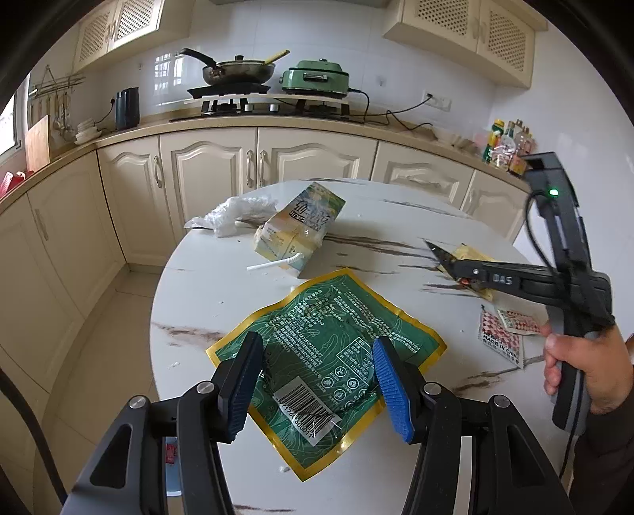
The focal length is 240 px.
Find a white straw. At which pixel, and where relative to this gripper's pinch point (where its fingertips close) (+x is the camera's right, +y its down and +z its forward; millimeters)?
[274, 264], offset (-42, -47, 118)

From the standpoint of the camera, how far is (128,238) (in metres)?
1.033

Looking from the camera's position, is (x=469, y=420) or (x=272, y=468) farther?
(x=272, y=468)

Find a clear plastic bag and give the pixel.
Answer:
(234, 214)

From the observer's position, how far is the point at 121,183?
0.836 meters

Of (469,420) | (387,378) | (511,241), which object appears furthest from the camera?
(511,241)

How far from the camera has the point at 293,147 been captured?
0.788m

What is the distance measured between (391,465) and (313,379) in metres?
0.085

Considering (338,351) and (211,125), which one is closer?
(338,351)

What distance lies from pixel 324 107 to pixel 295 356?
43.96 inches

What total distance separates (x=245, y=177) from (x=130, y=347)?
33.35 inches

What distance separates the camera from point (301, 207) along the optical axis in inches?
10.19

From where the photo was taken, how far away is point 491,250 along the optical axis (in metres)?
0.351

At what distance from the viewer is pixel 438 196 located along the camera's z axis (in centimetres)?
87.6

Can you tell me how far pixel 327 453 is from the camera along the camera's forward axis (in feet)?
0.293

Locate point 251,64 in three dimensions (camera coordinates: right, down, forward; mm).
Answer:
(-257, -845, 710)

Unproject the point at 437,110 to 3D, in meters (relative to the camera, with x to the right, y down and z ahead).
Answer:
(0.692, -0.943, 1.078)

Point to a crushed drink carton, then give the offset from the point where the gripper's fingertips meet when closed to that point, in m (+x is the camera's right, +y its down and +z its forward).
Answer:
[297,226], offset (-0.018, -0.083, 0.111)

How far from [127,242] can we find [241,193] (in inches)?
28.99

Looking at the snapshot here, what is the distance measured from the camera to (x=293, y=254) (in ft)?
0.792
